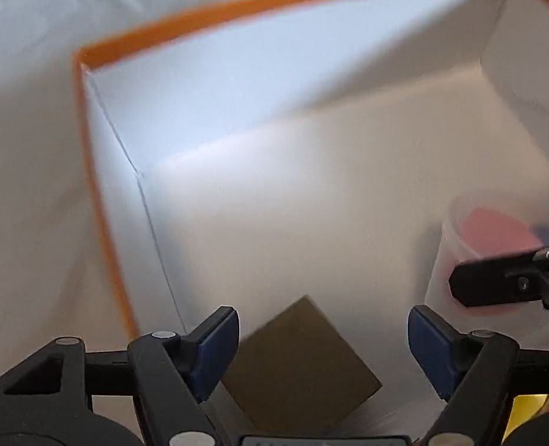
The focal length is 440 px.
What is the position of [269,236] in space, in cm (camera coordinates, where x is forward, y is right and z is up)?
(26.6, -0.3, -0.8)

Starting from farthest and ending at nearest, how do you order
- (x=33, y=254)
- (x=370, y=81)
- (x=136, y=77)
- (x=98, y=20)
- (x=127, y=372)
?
(x=98, y=20) > (x=370, y=81) > (x=33, y=254) > (x=136, y=77) > (x=127, y=372)

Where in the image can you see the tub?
[487,229]

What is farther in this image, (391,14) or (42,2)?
(42,2)

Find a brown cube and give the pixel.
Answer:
[299, 371]

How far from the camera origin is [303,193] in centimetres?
27.8

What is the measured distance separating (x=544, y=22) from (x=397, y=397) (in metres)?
0.260

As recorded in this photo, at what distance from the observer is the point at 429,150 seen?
291 millimetres

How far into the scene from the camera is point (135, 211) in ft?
0.764

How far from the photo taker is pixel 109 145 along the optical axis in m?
0.213

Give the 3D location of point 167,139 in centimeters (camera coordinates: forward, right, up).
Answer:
(26.6, -6.7, 5.1)

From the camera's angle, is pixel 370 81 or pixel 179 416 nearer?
pixel 179 416

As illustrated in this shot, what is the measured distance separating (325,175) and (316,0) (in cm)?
11.4

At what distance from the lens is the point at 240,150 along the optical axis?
29.1cm

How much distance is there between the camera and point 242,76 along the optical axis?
0.243 meters

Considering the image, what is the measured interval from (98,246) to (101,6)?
25.7cm

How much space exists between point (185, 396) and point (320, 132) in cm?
24.6

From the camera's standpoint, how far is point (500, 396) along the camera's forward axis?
68 mm

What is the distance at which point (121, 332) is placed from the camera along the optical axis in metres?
0.243
